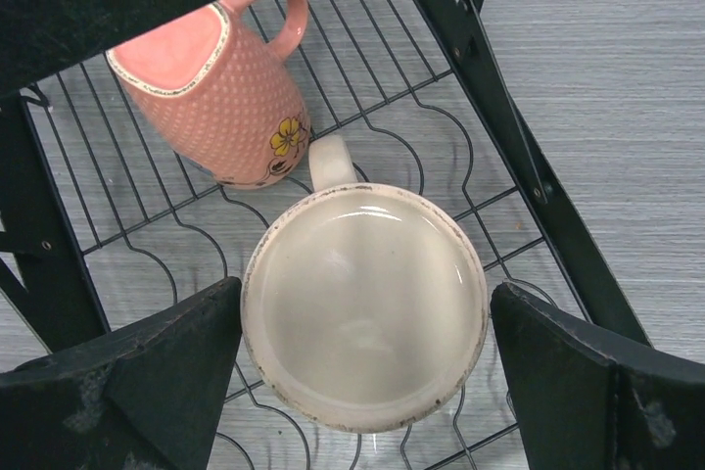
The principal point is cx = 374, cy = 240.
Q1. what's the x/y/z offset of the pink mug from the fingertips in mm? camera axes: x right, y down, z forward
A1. (-68, -85, 26)

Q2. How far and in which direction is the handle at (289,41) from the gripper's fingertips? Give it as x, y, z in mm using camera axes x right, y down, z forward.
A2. (-49, -140, 109)

